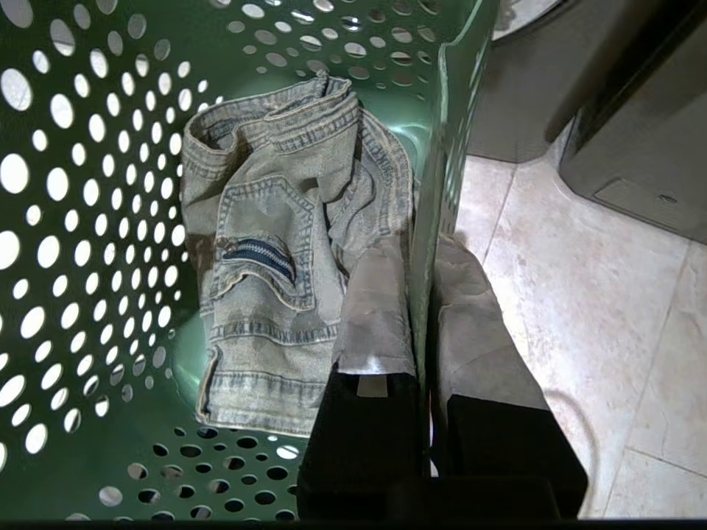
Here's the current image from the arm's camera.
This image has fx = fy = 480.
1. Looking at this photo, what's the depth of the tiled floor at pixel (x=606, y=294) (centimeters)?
~84.1 centimeters
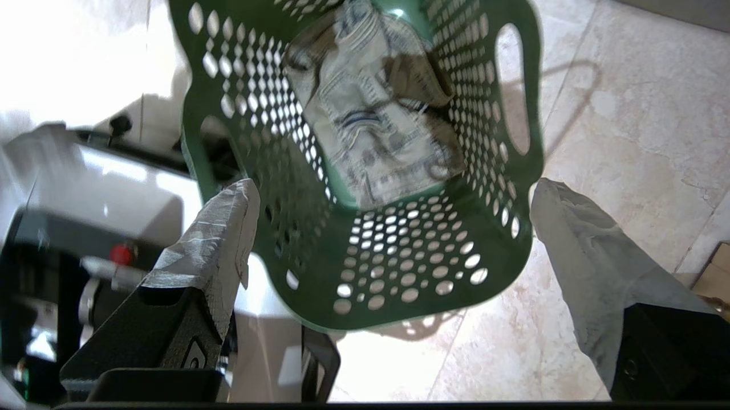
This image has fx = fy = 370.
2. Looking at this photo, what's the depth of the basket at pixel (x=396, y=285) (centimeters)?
~44.7 centimeters
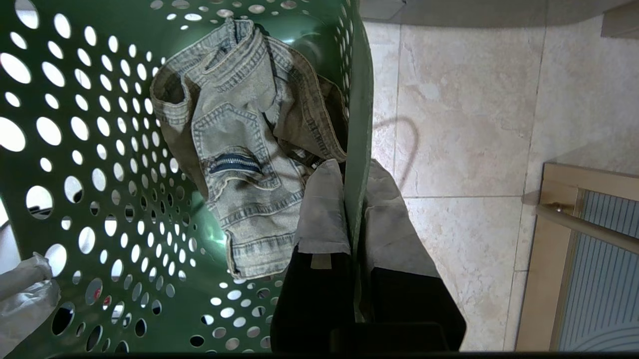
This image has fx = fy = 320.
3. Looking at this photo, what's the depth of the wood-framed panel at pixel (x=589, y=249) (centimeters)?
~69.3 centimeters
